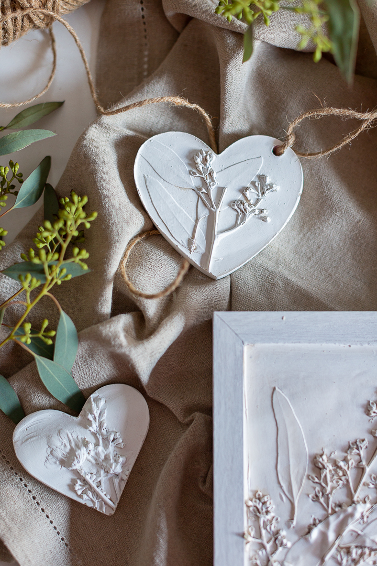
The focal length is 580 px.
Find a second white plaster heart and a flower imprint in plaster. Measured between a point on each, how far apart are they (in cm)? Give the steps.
Second white plaster heart: at (218, 196), depth: about 32.0 cm
Flower imprint in plaster: at (92, 459), depth: about 31.1 cm
Gap in the image plane: about 15.7 cm
Depth gap = 32.0 - 31.1 = 0.9 cm
Straight-line distance = sqrt(gap in the image plane^2 + depth gap^2) = sqrt(15.7^2 + 0.9^2) = 15.7 cm
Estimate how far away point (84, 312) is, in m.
0.33
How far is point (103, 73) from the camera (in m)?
0.36
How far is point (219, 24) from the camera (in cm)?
32.5
